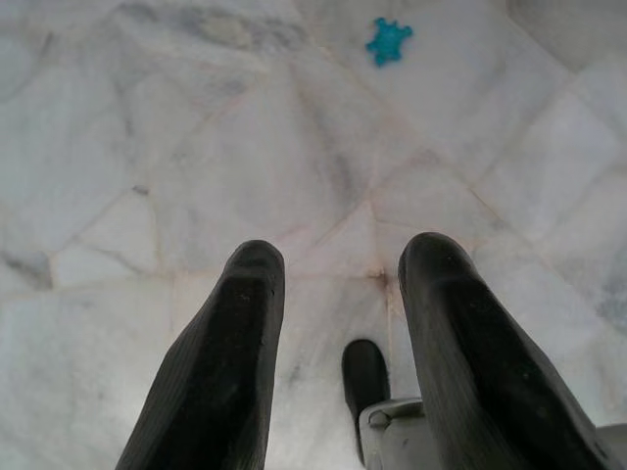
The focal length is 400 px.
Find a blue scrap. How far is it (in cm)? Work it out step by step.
Location: (389, 39)
Opposite edges: (377, 65), (396, 20)
Size in pixels = √((396 - 377)² + (65 - 20)²) = 49 px
True size ≈ 9.5 cm
Distance from the camera = focal length × true size / size in pixels = 400 × 9.5 / 49 = 77.6 cm
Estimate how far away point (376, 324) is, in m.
0.65
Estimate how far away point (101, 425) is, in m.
0.65
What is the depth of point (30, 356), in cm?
67.5
